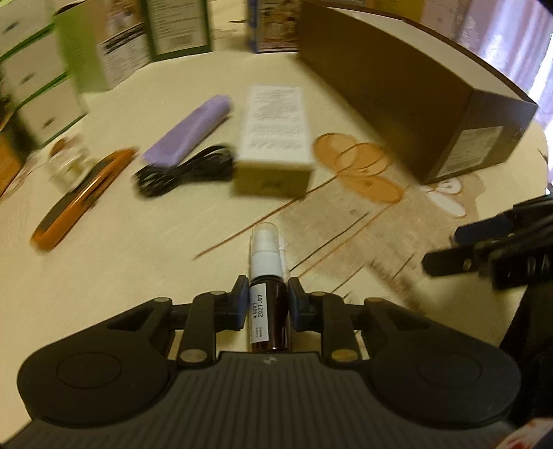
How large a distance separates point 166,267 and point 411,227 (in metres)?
0.205

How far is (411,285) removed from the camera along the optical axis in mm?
172

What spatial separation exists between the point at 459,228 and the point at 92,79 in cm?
57.0

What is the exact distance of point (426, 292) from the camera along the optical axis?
0.553 ft

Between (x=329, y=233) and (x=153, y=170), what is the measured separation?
16.0 centimetres

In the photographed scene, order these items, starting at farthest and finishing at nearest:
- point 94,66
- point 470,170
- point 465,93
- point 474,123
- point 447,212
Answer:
1. point 94,66
2. point 470,170
3. point 447,212
4. point 474,123
5. point 465,93

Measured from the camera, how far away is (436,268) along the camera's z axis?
5.48 inches

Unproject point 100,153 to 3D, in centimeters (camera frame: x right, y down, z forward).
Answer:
(-20.1, -8.0, 25.3)

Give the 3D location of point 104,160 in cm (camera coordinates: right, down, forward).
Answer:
(-17.0, -6.1, 22.2)

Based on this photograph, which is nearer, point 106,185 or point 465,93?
point 465,93

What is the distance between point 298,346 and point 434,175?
0.210m

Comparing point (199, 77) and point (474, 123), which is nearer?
point (474, 123)

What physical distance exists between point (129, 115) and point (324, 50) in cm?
29.6

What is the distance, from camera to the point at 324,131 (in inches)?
10.79

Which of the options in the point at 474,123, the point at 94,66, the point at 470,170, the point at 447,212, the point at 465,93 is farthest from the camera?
the point at 94,66

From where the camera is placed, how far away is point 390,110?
24.3 centimetres

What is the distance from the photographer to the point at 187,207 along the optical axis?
20.9cm

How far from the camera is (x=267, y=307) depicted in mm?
129

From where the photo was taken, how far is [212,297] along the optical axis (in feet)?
0.332

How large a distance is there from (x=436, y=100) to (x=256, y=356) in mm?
239

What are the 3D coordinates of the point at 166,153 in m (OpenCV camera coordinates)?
(-0.103, -0.066, 0.236)

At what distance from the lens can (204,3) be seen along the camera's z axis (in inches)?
13.25

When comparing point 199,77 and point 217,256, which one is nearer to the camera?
point 217,256
